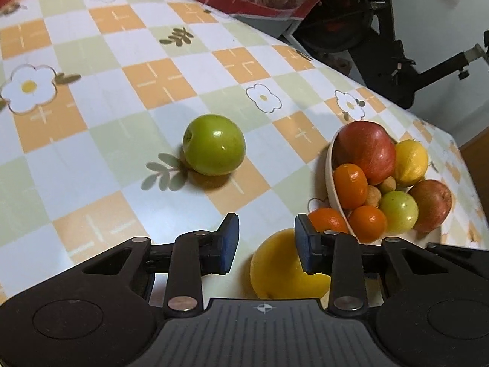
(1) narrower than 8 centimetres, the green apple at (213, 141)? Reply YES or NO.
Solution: YES
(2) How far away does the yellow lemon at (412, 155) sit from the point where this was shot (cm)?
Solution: Roughly 30.3 centimetres
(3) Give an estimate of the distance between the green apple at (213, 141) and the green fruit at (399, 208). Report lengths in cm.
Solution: Roughly 19.1 centimetres
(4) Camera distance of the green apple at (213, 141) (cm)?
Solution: Roughly 18.8 centimetres
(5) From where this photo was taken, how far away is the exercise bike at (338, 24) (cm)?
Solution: Roughly 122.2 centimetres
